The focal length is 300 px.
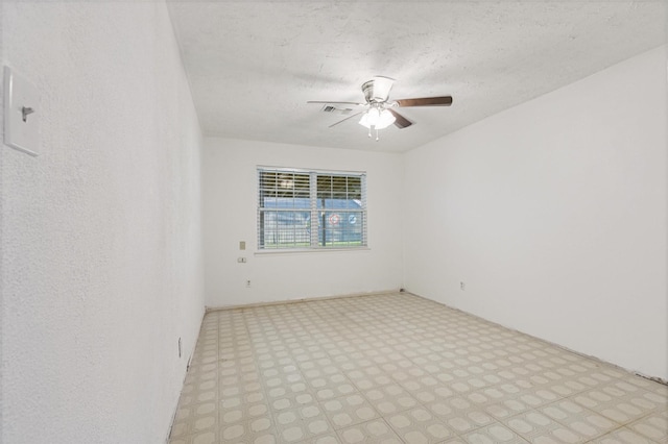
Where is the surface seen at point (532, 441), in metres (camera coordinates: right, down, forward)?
(1.08, 1.19, 1.62)

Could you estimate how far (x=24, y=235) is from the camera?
1.61 feet

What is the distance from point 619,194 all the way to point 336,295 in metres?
3.54

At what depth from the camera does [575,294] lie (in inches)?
105

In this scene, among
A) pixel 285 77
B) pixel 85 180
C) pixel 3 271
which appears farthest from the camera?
pixel 285 77

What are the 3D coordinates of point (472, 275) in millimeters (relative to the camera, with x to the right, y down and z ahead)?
(1741, 677, 3771)

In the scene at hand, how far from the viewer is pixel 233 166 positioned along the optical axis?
14.0 feet

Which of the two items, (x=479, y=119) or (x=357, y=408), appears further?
(x=479, y=119)

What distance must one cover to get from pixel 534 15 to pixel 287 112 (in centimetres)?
224

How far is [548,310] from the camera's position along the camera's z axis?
2.88m

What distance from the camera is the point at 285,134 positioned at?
13.4 feet

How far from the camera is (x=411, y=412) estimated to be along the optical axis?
1866 millimetres

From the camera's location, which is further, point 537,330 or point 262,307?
point 262,307

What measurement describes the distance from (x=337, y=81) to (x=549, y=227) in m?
2.41

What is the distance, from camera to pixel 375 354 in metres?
2.69

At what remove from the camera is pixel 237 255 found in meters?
4.27

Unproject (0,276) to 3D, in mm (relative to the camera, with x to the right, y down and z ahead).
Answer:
(-480, 79, 432)

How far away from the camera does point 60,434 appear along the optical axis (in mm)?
585

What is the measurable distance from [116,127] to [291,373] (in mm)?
2102

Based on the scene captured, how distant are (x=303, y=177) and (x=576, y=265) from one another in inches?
139

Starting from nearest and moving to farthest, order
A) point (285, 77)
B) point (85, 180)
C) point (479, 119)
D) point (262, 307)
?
point (85, 180) → point (285, 77) → point (479, 119) → point (262, 307)

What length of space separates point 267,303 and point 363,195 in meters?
2.31
